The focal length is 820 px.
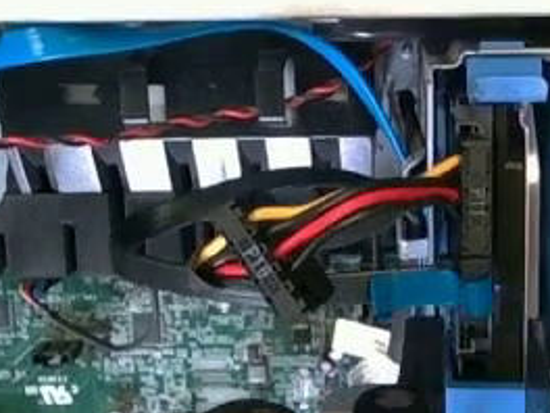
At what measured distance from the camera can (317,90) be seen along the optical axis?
22.4cm

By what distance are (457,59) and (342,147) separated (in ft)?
0.225

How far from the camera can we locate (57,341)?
1.155 feet

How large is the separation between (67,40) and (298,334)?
194 mm

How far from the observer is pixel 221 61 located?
22.5 cm

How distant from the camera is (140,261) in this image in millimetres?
256

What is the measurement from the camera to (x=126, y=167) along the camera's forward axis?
0.807 ft

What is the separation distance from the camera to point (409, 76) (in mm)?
257

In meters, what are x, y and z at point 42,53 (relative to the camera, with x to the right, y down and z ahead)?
(-0.045, -0.031, 0.170)

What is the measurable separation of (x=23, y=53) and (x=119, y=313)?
188mm

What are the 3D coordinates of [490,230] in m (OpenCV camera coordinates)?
(0.047, 0.005, 0.177)

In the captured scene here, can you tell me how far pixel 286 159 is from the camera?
0.236 meters

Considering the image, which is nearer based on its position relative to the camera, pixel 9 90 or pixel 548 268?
pixel 548 268

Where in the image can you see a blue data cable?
(71, 42)

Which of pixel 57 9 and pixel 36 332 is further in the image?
pixel 36 332

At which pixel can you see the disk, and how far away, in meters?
(530,209), 0.178 meters

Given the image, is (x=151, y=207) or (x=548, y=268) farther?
(x=151, y=207)

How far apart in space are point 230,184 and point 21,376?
0.168 m

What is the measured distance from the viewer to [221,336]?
13.47 inches
